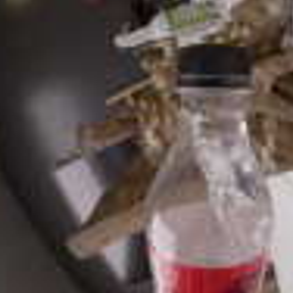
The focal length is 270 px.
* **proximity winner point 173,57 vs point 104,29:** point 173,57
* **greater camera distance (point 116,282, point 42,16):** point 116,282
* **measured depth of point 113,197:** 0.44 m
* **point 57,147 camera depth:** 2.34 m
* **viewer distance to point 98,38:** 2.09 m
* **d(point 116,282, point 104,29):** 2.47 m
